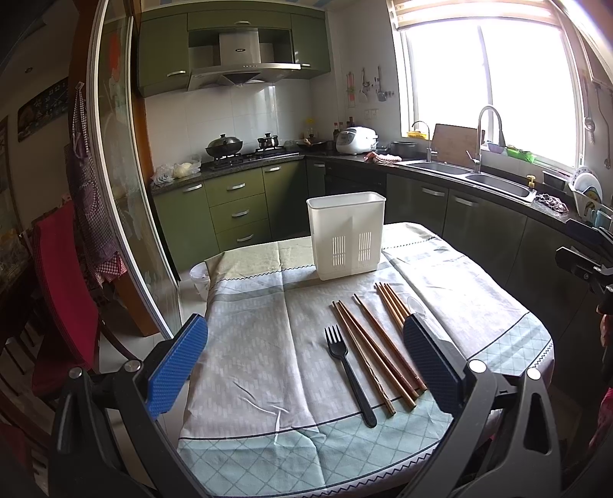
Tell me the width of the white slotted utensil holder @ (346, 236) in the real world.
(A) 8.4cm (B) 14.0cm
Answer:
B
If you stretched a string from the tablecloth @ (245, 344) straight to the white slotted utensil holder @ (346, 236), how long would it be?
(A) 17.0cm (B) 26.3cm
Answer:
B
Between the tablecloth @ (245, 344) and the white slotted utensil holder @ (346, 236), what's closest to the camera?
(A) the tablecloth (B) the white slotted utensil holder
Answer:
A
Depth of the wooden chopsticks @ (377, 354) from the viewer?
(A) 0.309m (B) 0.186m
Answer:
A
